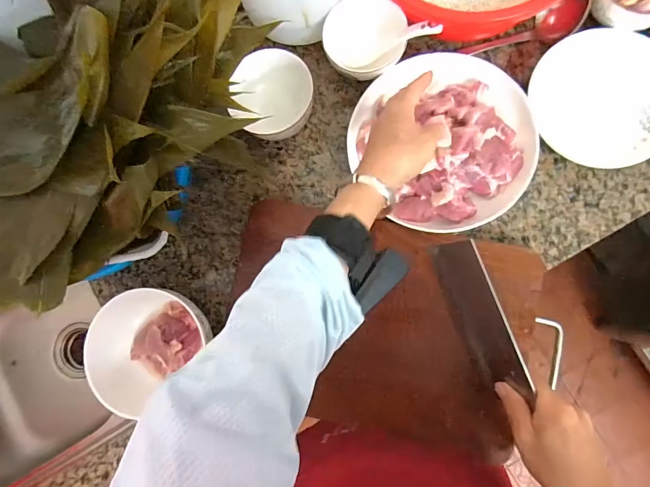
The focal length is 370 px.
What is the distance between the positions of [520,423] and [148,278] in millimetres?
485

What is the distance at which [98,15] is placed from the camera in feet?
1.029

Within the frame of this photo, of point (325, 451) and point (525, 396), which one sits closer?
point (525, 396)

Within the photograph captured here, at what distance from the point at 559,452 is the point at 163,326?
45.8 centimetres

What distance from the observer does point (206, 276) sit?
20.40 inches

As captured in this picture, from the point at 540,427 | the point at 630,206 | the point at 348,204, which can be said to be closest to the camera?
the point at 348,204

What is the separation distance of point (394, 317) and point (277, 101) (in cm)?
32.9

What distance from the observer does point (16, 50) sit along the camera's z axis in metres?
0.430

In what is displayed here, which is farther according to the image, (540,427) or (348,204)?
(540,427)

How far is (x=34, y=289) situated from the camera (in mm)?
390

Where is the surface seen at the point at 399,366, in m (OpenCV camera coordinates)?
(0.093, 0.152, 0.456)

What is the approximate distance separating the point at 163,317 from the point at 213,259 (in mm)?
100

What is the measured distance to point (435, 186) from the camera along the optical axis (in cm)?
45.2

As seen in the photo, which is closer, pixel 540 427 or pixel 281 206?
pixel 540 427

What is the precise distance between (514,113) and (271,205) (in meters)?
0.328

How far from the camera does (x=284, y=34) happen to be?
0.490 meters

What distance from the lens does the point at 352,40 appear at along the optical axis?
0.483m

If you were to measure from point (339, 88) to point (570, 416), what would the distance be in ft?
1.530

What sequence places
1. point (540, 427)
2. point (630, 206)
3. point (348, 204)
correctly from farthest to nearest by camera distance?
point (630, 206)
point (540, 427)
point (348, 204)

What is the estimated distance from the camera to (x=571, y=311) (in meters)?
1.144

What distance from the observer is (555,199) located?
1.550ft

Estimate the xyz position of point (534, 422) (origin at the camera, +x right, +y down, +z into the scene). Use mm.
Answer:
(196, 167, 344)

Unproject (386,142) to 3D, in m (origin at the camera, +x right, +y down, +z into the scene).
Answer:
(0.054, -0.088, 0.322)
